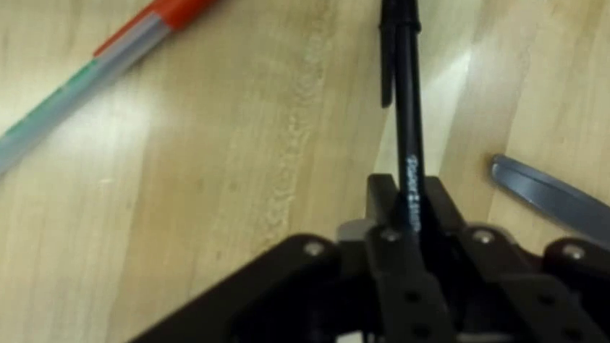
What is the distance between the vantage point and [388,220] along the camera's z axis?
13.7 centimetres

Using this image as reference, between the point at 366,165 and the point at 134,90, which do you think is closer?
the point at 134,90

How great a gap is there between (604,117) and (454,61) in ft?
0.242

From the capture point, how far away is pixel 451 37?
19.7 cm

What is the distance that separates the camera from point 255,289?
10.4 cm

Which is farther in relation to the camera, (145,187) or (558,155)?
(558,155)

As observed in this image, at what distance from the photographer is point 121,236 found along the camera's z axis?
181 mm

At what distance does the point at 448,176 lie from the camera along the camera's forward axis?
20.6 centimetres

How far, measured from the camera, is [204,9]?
174 millimetres

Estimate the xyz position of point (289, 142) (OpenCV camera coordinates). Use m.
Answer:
(-0.005, -0.010, 0.189)

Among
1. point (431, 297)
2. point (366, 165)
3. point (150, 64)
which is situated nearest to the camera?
point (431, 297)

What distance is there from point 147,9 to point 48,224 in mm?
76

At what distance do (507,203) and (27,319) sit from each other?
0.180 metres

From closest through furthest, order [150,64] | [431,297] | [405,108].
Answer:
[431,297] → [405,108] → [150,64]

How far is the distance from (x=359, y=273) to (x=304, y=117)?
0.267 feet

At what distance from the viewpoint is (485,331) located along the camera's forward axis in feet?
0.356

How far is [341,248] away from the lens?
12.9 centimetres

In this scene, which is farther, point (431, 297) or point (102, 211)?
point (102, 211)

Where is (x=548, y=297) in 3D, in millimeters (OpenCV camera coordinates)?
(45, 23, 97)

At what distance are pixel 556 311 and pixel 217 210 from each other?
12.0 centimetres

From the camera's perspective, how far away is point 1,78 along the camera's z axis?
164 mm

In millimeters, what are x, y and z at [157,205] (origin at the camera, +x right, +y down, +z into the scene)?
(-50, 11, 181)

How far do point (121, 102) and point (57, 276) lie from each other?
0.201 feet
